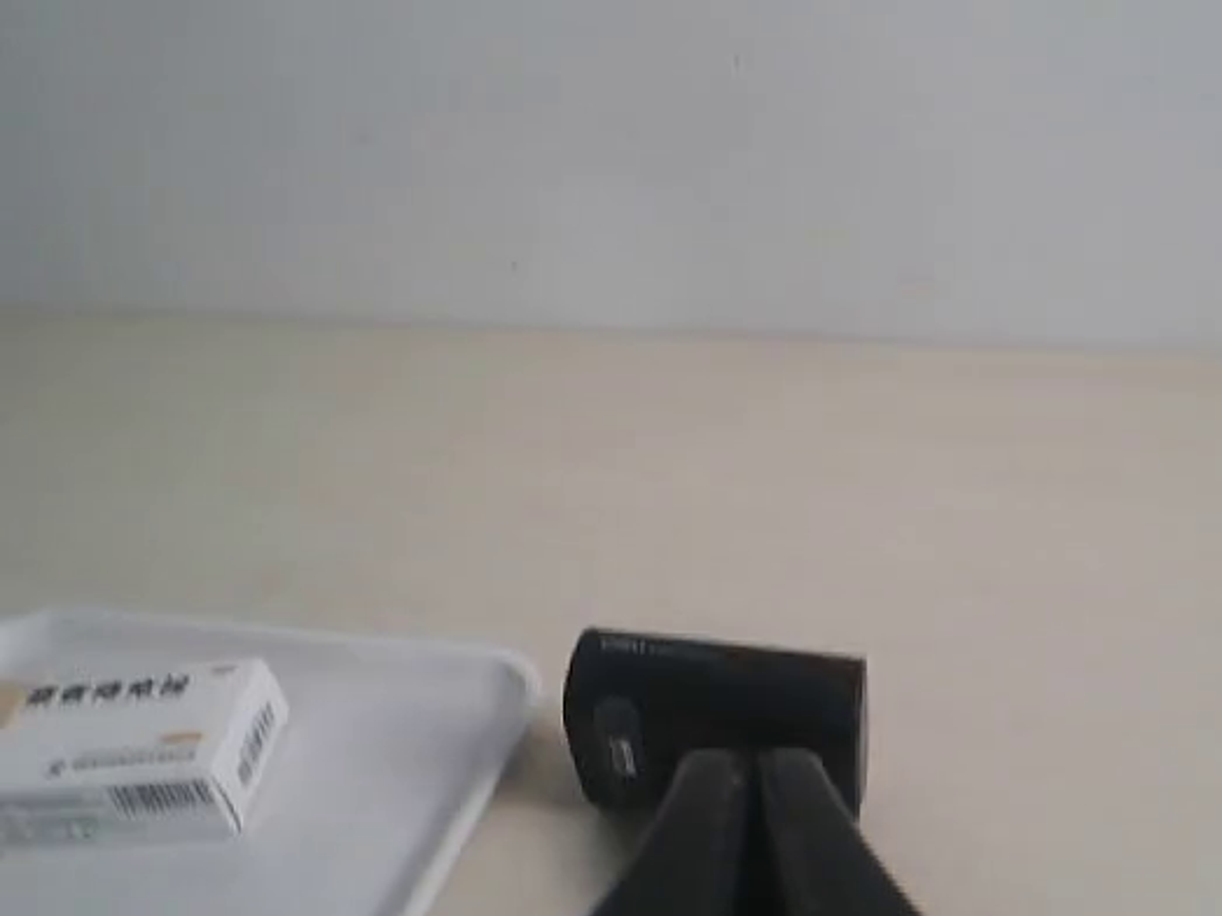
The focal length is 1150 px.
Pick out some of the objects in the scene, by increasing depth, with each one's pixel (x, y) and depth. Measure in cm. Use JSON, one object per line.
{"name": "black speaker", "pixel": [636, 704], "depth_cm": 35.1}
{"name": "white box", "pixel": [176, 751], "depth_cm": 39.0}

